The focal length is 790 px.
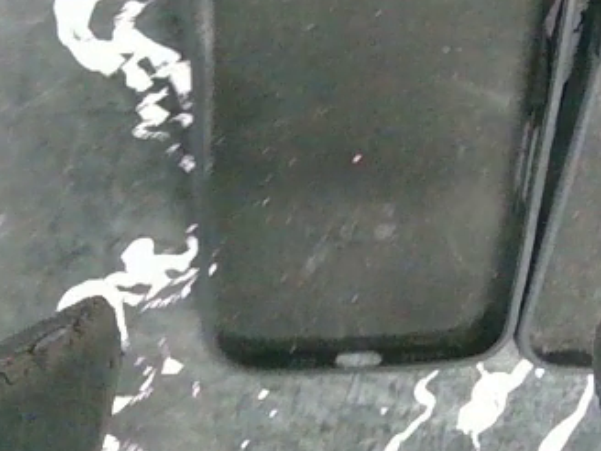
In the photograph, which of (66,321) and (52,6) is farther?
(52,6)

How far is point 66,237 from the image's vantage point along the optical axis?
0.597 feet

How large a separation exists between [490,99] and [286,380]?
0.09 metres

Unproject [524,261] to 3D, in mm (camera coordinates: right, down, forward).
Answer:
(56, 9, 191)

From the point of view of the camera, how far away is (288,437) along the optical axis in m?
0.22

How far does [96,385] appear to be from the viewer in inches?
5.56

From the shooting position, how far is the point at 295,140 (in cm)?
17.4

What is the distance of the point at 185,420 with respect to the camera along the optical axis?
0.21 m

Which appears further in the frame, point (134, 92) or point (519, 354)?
point (519, 354)

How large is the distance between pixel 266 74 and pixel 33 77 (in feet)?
0.15

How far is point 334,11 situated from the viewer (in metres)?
0.16

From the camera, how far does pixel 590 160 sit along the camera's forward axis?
0.18 metres

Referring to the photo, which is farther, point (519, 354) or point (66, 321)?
point (519, 354)

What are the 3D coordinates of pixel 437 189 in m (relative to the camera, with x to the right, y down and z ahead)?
(0.032, -0.008, 0.182)

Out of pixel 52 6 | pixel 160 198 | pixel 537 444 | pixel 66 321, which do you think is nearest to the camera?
pixel 66 321

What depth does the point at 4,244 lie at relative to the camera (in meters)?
0.18

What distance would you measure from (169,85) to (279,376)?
0.265 ft

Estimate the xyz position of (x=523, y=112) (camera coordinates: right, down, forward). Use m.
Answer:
(0.050, -0.025, 0.173)

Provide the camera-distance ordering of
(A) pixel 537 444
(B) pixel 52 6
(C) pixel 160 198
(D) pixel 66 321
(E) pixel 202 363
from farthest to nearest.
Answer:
(A) pixel 537 444 → (E) pixel 202 363 → (C) pixel 160 198 → (B) pixel 52 6 → (D) pixel 66 321

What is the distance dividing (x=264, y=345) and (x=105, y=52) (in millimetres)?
80

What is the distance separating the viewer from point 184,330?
196 millimetres

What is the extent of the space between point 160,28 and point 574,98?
0.09 meters

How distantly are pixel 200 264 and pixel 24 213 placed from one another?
0.04 metres
